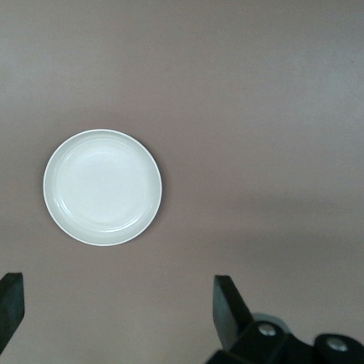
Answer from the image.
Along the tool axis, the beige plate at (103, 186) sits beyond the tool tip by 40 centimetres.
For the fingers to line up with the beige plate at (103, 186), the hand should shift 5 centimetres left.
